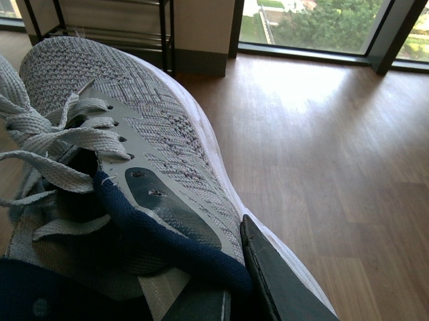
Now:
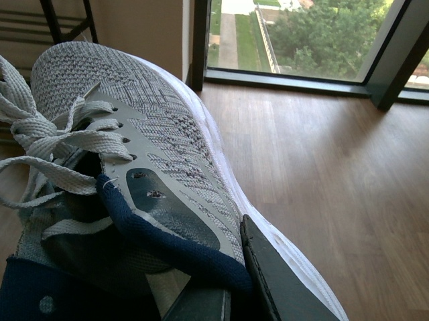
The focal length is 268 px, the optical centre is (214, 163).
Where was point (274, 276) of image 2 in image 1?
on the gripper
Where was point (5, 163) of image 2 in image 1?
moved
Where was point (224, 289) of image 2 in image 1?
on the gripper
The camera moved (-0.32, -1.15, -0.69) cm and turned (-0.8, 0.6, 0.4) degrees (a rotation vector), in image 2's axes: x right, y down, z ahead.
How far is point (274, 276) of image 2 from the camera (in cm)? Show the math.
Match in image 1: it moves with the camera, so can't triangulate
Estimated depth ≈ 6.7 cm
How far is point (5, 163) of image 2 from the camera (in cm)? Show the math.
Match in image 1: it moved, so can't triangulate
Estimated depth ≈ 10.5 cm
